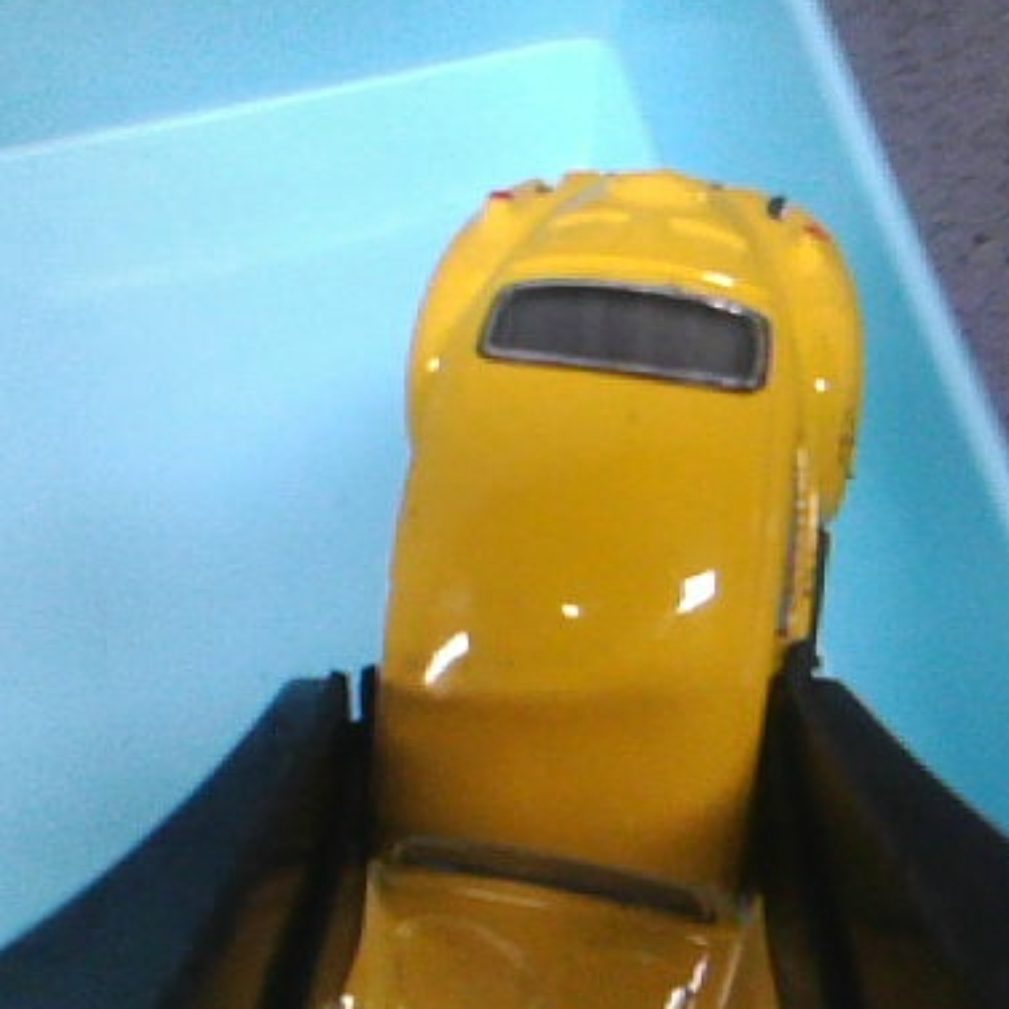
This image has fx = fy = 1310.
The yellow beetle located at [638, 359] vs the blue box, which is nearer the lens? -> The yellow beetle.
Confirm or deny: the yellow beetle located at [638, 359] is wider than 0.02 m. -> Yes.
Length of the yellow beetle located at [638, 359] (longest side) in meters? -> Around 0.067 m.
